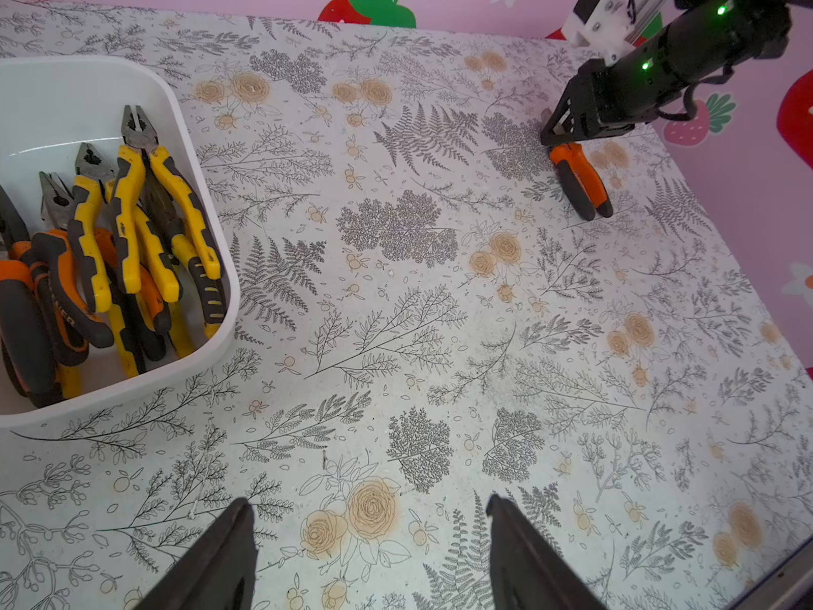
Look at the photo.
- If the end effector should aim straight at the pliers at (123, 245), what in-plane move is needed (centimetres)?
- Left 16.6 centimeters; up 2.7 centimeters.
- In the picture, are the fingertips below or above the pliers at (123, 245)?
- Below.
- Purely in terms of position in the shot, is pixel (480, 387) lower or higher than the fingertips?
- Higher.
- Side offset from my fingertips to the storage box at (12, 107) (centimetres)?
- Left 26.8 centimeters.
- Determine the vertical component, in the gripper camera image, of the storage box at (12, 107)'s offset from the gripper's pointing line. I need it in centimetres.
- Up 10.4 centimeters.
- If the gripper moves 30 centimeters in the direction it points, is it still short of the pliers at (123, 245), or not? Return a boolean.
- False
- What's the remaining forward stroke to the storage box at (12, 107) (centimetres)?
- 22.4 centimeters.
